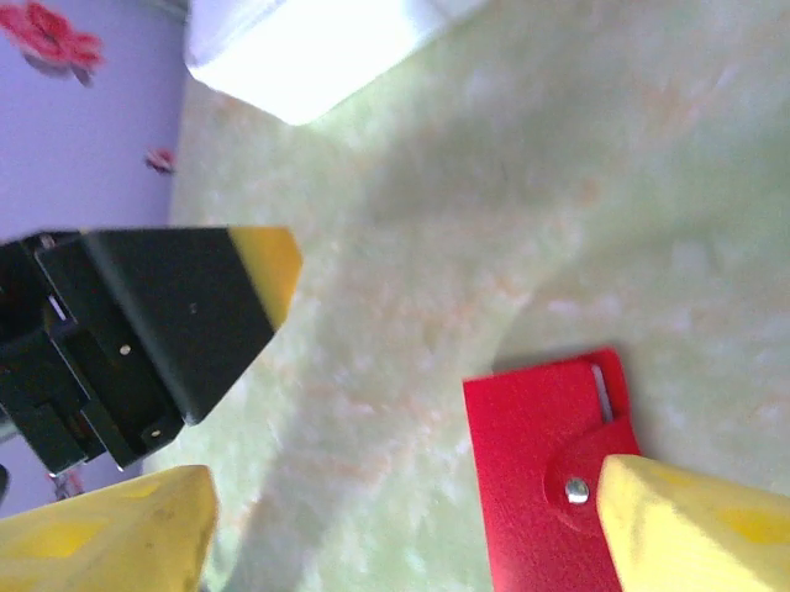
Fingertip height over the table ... 153 millimetres
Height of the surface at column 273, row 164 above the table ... 0 millimetres
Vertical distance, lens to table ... 225 millimetres
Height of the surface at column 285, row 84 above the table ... 43 millimetres
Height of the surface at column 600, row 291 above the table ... 0 millimetres
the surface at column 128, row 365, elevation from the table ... 181 millimetres
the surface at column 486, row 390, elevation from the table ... 15 millimetres
